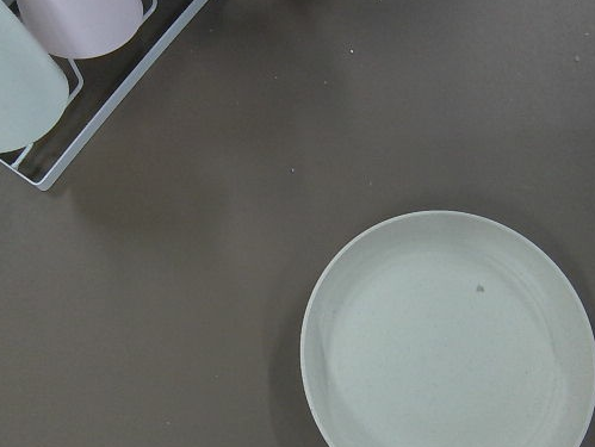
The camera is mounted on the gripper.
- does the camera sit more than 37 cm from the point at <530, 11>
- yep
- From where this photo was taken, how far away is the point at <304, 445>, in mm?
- about 376 mm
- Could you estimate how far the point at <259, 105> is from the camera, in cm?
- about 43.7 cm
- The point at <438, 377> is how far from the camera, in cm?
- about 38.8 cm
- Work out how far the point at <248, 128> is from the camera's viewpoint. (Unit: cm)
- about 43.2 cm
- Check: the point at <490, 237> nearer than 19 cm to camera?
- nope
